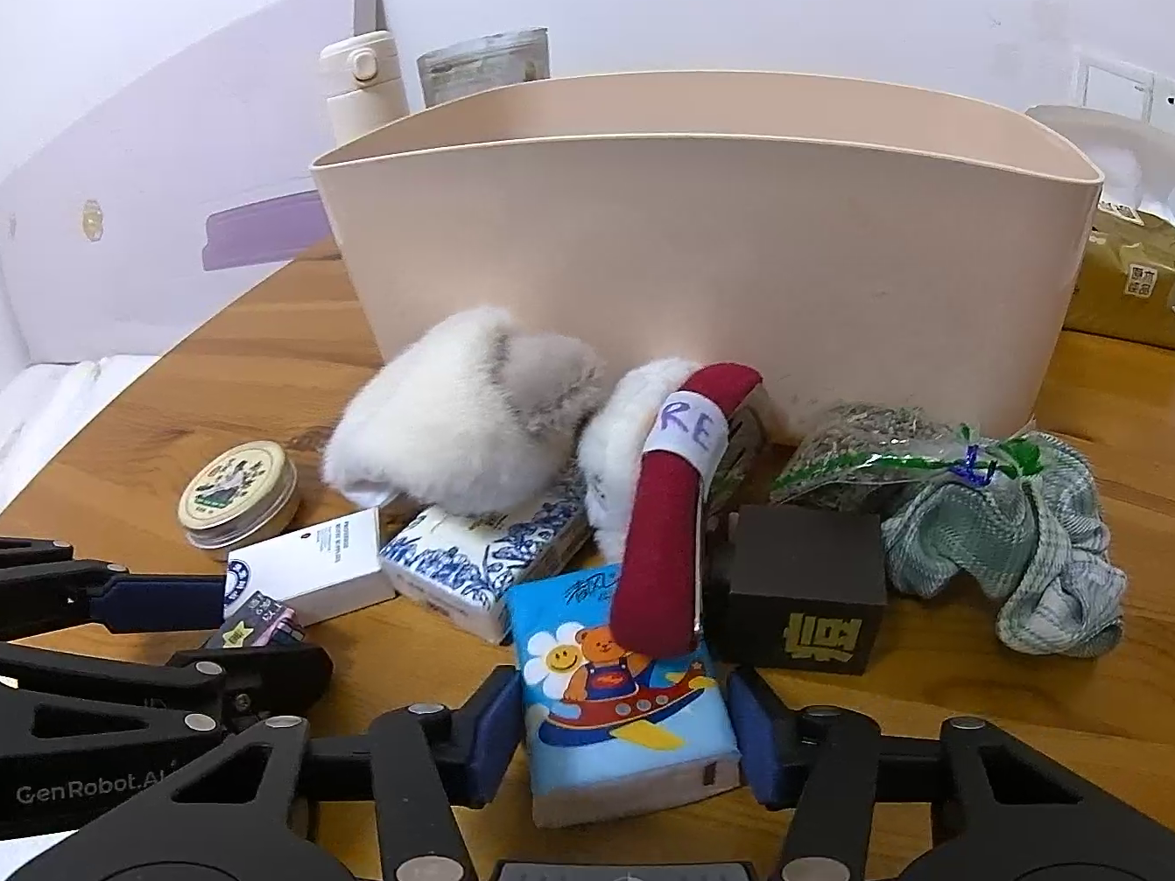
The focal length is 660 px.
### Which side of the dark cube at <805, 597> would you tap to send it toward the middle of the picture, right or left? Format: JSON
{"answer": "right"}

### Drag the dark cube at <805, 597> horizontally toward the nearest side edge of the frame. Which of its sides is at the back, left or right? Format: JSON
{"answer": "left"}

